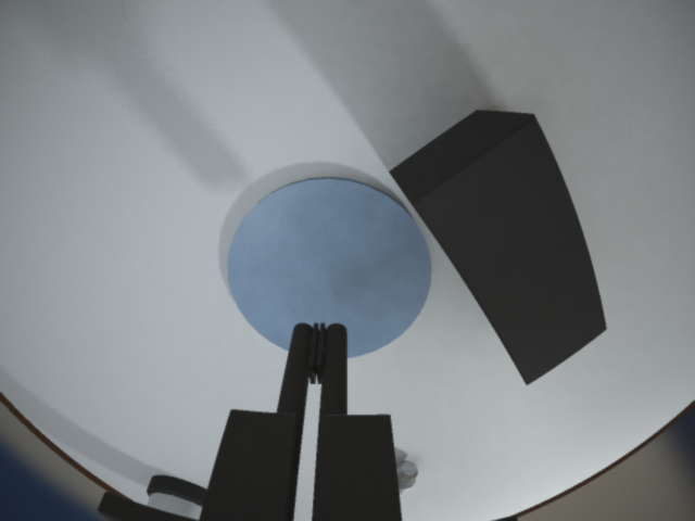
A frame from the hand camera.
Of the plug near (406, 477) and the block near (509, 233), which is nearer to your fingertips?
The block
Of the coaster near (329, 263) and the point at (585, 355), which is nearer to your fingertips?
The coaster near (329, 263)
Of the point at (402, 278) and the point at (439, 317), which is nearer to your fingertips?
The point at (402, 278)
